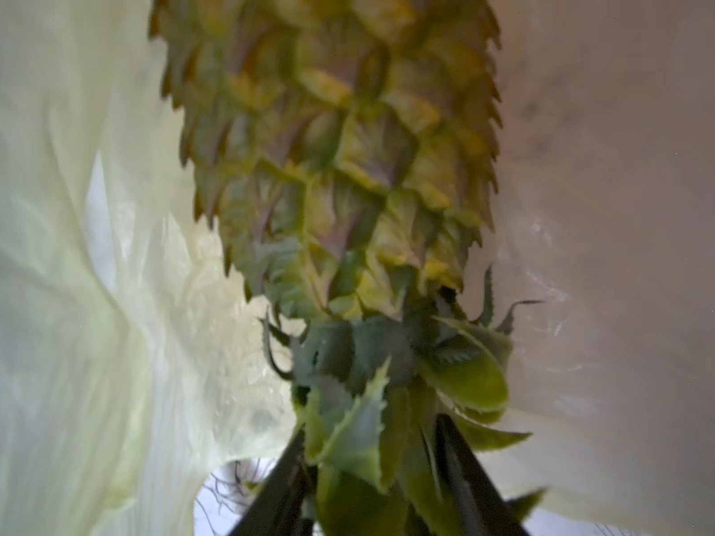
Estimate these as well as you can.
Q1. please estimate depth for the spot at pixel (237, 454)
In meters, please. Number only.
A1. 0.162

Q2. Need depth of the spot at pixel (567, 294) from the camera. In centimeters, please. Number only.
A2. 13.6

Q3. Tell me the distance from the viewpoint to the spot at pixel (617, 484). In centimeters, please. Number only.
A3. 13.7

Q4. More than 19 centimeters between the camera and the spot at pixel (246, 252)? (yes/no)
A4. no

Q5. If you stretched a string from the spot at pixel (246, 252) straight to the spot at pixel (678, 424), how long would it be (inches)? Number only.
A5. 7.8

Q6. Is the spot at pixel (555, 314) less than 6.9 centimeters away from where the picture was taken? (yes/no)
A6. no

